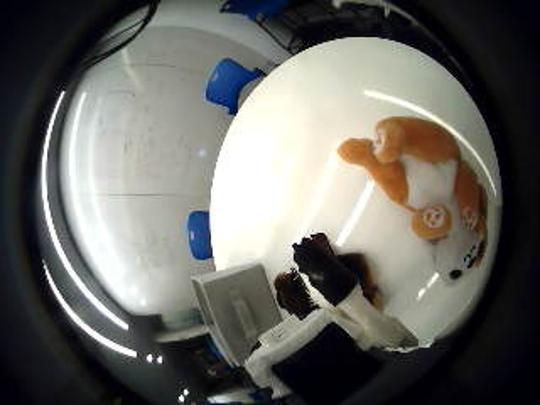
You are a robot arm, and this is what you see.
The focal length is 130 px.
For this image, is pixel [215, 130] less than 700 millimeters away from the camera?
no
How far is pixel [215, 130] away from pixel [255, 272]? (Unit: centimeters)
about 173.8 centimeters
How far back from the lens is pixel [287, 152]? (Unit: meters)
about 0.256 meters
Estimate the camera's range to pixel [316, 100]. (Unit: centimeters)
about 19.4 centimeters
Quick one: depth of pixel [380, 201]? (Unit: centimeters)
about 13.0 centimeters
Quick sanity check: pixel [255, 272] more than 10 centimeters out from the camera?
yes
